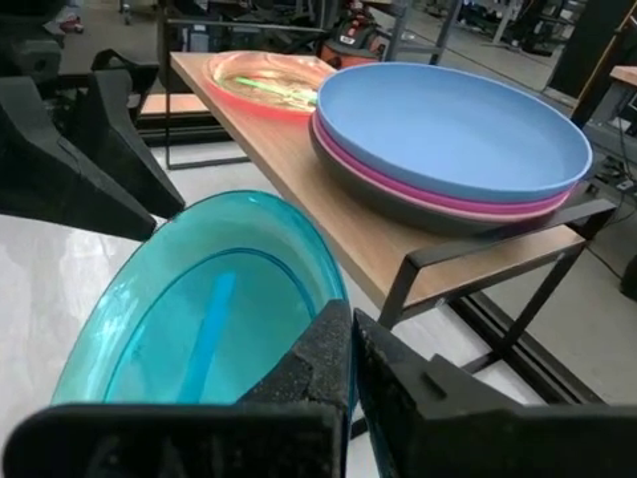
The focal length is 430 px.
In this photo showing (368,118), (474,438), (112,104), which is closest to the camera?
(474,438)

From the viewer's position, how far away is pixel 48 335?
1.060ft

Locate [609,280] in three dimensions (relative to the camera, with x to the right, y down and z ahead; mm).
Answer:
(1437, 206, 2162)

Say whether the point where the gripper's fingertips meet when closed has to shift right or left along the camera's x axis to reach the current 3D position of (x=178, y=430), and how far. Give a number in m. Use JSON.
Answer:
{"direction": "left", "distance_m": 0.018}

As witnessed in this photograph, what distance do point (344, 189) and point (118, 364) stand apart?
0.19 metres

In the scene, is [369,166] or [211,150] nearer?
[369,166]

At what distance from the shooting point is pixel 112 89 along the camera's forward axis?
20.0cm

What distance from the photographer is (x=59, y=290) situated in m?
0.36

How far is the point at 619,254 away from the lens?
2373 millimetres

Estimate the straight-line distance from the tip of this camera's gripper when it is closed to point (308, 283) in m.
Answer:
0.03

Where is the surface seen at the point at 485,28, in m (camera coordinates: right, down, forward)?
(2.141, -2.709, 5.595)

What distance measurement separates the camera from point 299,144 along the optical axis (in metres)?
0.35

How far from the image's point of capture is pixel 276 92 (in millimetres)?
432

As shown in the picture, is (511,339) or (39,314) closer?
(39,314)

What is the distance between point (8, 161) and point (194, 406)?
174 mm

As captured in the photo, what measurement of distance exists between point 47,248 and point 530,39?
617.0 cm

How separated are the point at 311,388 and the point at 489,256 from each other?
235 millimetres

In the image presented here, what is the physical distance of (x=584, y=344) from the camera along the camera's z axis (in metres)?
1.77

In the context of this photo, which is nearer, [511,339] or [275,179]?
[275,179]

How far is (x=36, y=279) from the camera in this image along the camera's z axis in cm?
36.1

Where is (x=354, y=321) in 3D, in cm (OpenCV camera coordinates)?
(0.8, 1.8, 9.4)

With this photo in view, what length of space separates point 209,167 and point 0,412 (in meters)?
0.36

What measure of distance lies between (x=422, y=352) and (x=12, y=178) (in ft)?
1.12

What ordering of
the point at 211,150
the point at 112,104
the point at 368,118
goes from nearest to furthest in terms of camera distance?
the point at 112,104
the point at 368,118
the point at 211,150

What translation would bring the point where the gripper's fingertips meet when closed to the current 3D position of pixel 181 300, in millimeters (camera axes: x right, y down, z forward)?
(-60, 5, 56)

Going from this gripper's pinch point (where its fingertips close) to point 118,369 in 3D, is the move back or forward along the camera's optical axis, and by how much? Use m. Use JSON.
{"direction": "forward", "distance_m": 0.050}

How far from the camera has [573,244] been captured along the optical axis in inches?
12.26
